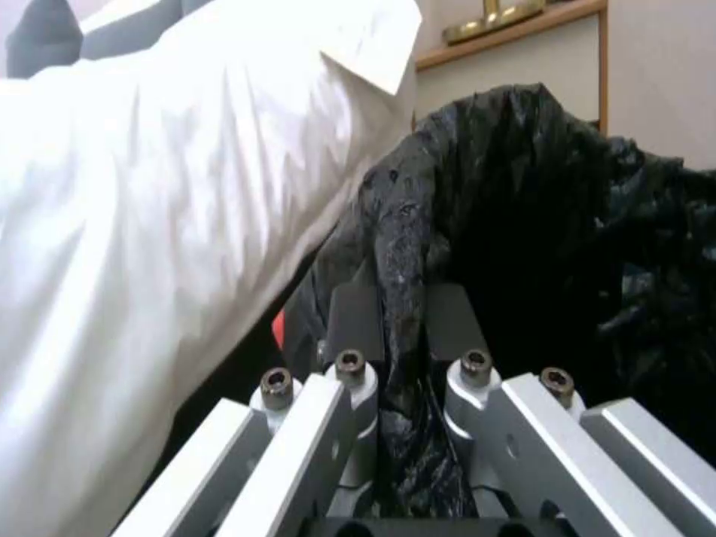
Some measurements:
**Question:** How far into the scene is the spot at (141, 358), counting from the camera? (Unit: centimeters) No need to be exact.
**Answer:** Somewhere near 29 centimeters.

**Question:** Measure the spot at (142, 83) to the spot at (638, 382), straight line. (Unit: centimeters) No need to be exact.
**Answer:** About 44 centimeters apart.

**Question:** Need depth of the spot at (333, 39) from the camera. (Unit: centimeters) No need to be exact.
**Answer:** Around 61 centimeters.

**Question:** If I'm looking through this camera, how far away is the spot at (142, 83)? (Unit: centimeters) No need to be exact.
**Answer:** 36 centimeters from the camera.

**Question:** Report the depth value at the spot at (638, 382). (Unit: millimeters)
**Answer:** It's 207 millimeters away.

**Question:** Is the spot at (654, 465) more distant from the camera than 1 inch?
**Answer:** Yep.

